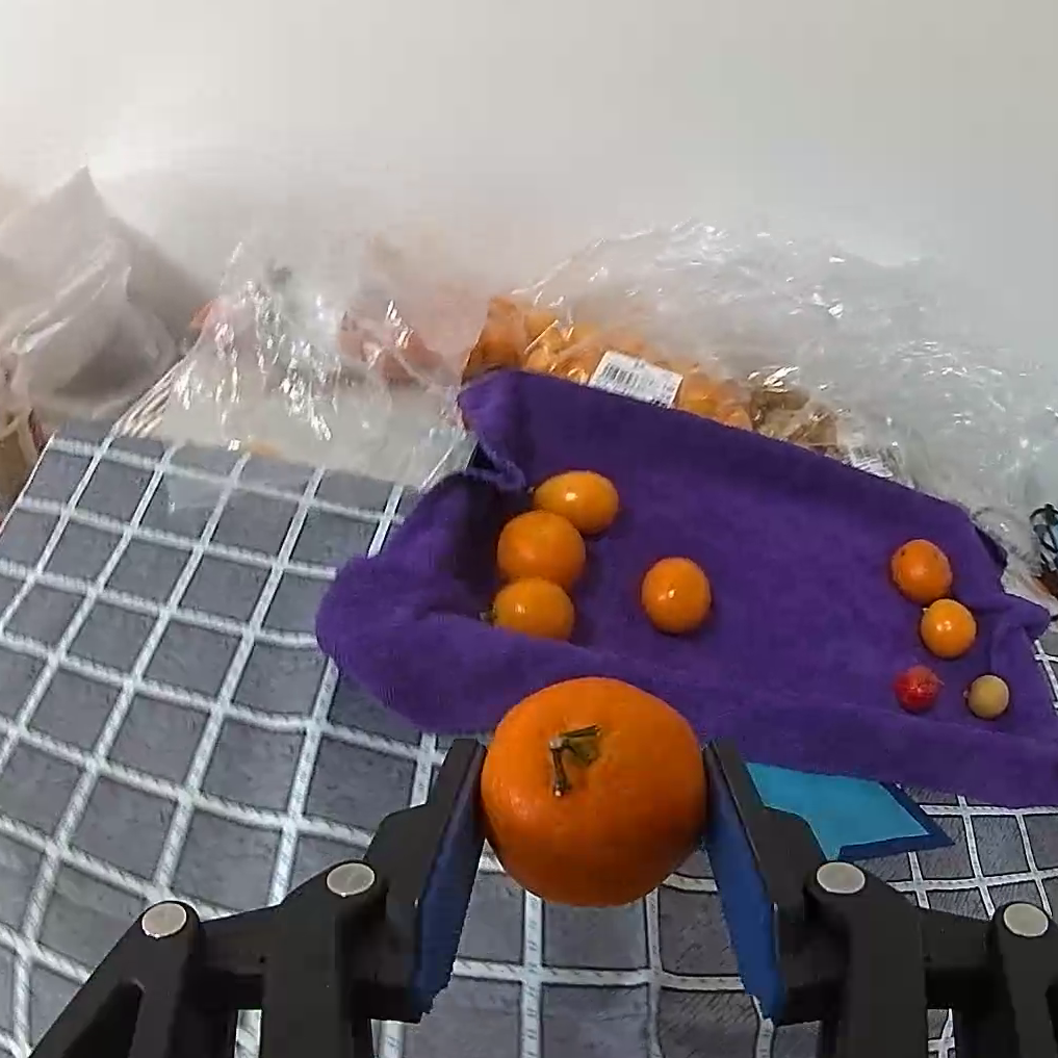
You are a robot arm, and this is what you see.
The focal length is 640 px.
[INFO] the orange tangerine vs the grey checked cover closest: The orange tangerine
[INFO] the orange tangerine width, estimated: 38 mm
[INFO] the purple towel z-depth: 382 mm
